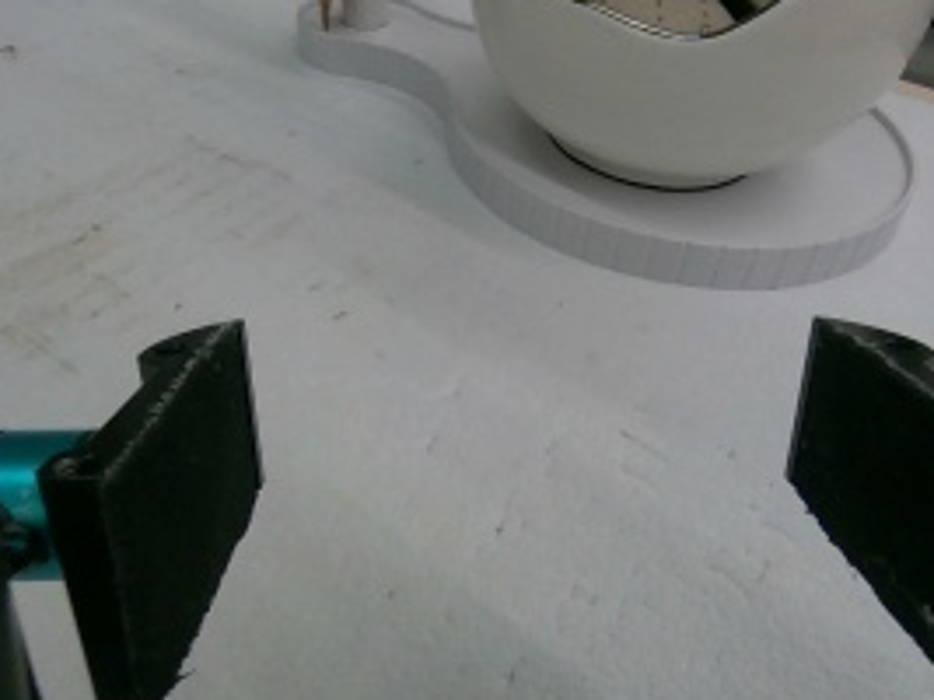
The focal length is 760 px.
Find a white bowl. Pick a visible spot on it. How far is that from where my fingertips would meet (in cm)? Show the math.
Where the fingertips would meet: pixel (524, 453), depth ~ 11.2 cm
White bowl: pixel (680, 113), depth ~ 20.6 cm
Forward = object depth - fingertip depth = 20.6 - 11.2 = 9.4 cm
Right of the fingertips ~ 5.0 cm
Down from the fingertips ~ -8.6 cm
Straight-line distance = sqrt(forward**2 + right**2 + down**2) = sqrt(9.4**2 + 5.0**2 + (-8.6)**2) = 13.7 cm
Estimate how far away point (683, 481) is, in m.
0.178
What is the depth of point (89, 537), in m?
0.070
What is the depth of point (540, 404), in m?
0.193
